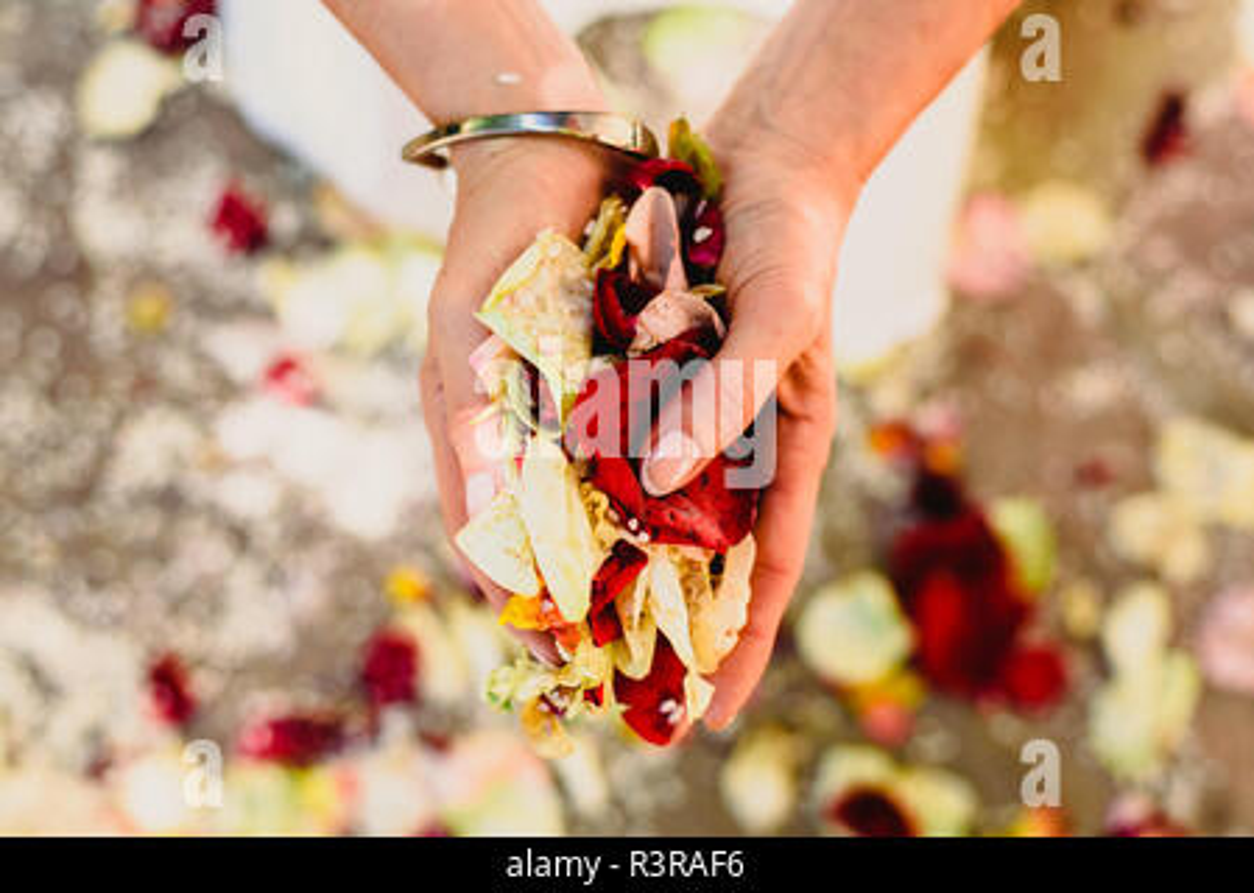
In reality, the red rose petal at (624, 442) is forty-three millimetres wide.
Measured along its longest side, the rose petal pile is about one hundred fifty-five millimetres.
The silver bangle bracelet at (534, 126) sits four hundred thirty-eight millimetres from the camera.
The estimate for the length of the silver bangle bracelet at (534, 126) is sixty-seven millimetres.
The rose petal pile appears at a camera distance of three hundred eighty-eight millimetres.
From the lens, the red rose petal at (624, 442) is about three hundred eighty-six millimetres away.
